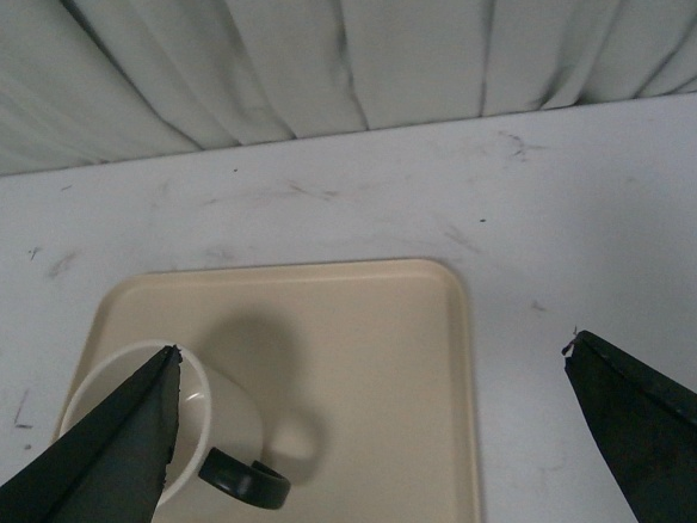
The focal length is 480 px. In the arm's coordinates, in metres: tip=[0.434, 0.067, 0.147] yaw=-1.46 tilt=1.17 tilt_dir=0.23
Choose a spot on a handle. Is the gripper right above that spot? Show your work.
Handle: pixel (258, 486)
Spot straight below the gripper: (430, 502)
Gap right in the image ≈ -0.081 m
Gap up in the image ≈ 0.000 m
Image right, in the arm's axes = (cos(yaw), sin(yaw)) = (cos(-1.46), sin(-1.46)) = (0.111, -0.994)
Image up, in the arm's axes = (-sin(yaw), cos(yaw)) = (0.994, 0.111)
Move = gap right · image right + gap up · image up = -0.081 · (0.111, -0.994) + 0.000 · (0.994, 0.111) = (-0.009, 0.081) m
New position = tip + move = (0.434, 0.067) + (-0.009, 0.081) = (0.425, 0.148) m
Length of the move = √((-0.009)² + 0.081²) = 0.081 m
Lined up (within 0.02 m)? 0.081 ≥ 0.02, so no
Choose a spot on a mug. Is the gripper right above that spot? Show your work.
Mug: pixel (217, 442)
Spot straight below the gripper: (430, 502)
Gap right in the image ≈ -0.102 m
Gap up in the image ≈ 0.020 m
Image right, in the arm's axes = (cos(yaw), sin(yaw)) = (cos(-1.46), sin(-1.46)) = (0.111, -0.994)
Image up, in the arm's axes = (-sin(yaw), cos(yaw)) = (0.994, 0.111)
Move = gap right · image right + gap up · image up = -0.102 · (0.111, -0.994) + 0.020 · (0.994, 0.111) = (0.009, 0.104) m
New position = tip + move = (0.434, 0.067) + (0.009, 0.104) = (0.443, 0.171) m
Length of the move = √(0.009² + 0.104²) = 0.104 m
Lined up (within 0.02 m)? 0.104 ≥ 0.02, so no
